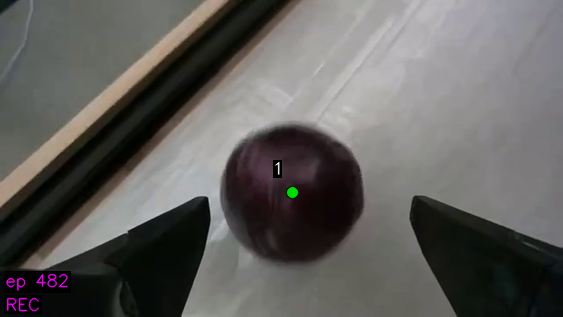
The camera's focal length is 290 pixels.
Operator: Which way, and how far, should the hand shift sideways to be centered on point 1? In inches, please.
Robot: left: 0.3 inches
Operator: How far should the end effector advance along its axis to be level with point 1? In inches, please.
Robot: 0.4 inches
